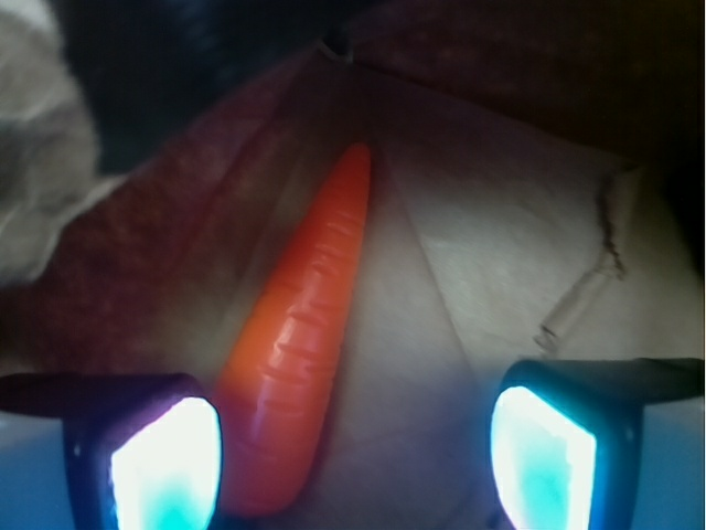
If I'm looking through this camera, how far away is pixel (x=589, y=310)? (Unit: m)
Around 0.093 metres
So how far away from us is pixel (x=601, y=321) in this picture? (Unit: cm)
Around 9.2 centimetres
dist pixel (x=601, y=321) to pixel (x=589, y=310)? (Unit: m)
Around 0.004 metres
